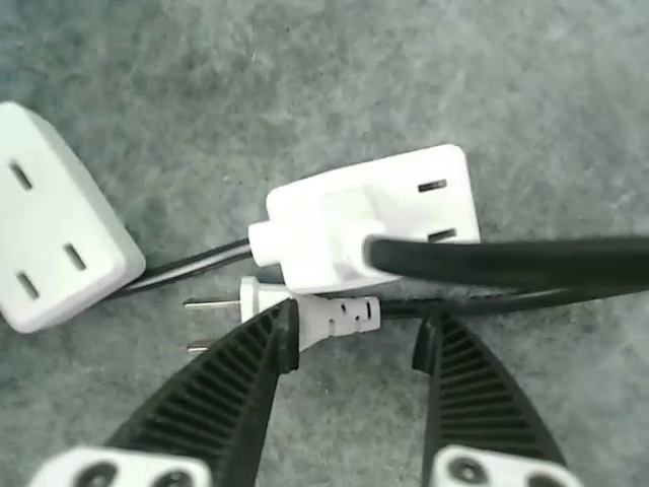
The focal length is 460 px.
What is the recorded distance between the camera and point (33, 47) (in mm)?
118

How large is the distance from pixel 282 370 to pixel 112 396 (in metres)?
0.06

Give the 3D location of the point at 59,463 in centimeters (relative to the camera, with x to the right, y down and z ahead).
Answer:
(-4.3, 3.4, 7.1)

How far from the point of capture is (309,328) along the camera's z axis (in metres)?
0.12

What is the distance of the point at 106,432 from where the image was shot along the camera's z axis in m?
0.13

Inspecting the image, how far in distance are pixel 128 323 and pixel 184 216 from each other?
3.4 centimetres

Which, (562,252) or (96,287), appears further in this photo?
(96,287)

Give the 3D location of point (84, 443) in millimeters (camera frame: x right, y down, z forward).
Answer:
(-73, 58, 133)

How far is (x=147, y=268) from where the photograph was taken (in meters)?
0.13

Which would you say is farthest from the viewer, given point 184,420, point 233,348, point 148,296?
point 148,296

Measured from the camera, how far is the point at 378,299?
0.13m

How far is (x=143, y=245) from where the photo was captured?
12.7 centimetres

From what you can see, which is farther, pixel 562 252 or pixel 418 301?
pixel 418 301

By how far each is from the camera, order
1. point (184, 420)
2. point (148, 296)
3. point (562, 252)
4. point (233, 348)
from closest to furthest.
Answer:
point (562, 252), point (184, 420), point (233, 348), point (148, 296)

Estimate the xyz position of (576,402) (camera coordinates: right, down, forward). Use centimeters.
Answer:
(7.2, 4.8, 13.8)

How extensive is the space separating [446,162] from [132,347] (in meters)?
0.10

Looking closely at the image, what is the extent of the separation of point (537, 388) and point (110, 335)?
0.12 meters

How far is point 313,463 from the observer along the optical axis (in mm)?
137

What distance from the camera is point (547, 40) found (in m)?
0.12

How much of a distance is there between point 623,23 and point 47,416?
0.643 ft

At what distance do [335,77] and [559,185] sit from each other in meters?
0.07

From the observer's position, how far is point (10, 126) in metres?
0.10
